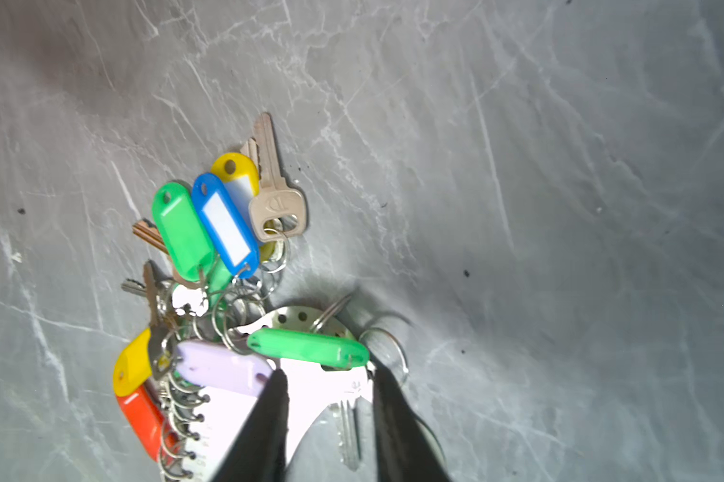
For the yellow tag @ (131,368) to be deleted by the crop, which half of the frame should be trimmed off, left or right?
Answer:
left
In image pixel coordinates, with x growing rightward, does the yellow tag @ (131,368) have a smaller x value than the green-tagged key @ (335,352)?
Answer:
yes
